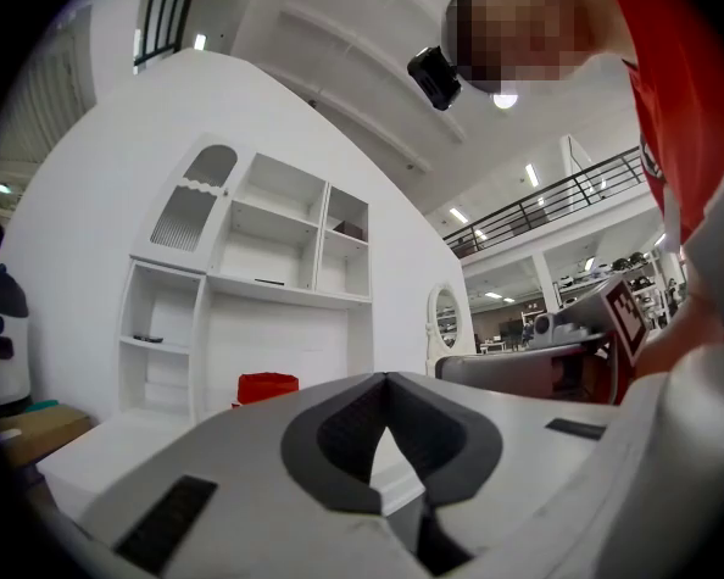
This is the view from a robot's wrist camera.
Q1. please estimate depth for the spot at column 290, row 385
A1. 47.8 centimetres

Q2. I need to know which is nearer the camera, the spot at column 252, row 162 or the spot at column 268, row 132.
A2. the spot at column 252, row 162

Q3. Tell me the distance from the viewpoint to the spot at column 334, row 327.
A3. 99.4 centimetres

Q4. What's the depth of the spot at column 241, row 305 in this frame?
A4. 75.7 centimetres

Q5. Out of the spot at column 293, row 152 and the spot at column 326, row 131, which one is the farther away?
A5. the spot at column 326, row 131

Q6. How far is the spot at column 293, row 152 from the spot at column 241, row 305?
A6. 108.5 centimetres

